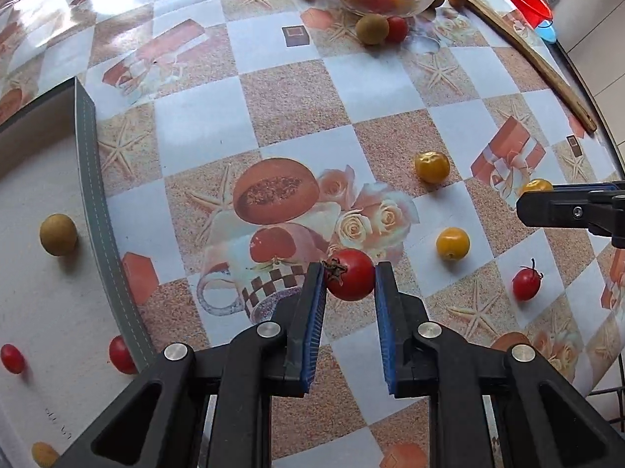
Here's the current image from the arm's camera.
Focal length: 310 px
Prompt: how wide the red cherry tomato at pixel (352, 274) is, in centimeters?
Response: 1.8 cm

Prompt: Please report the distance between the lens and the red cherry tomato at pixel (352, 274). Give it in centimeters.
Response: 11.4 cm

